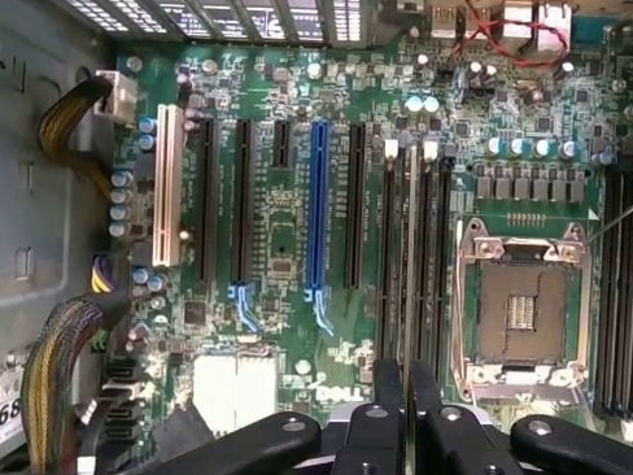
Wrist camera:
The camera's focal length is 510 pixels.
* **the CPU socket at x=525, y=308 to the ram at x=410, y=249 straight line:** 7.3 centimeters
* **gripper opening for the CPU socket at x=525, y=308:** 7.7 centimeters
* **the ram at x=410, y=249 camera range:** 28.0 centimeters
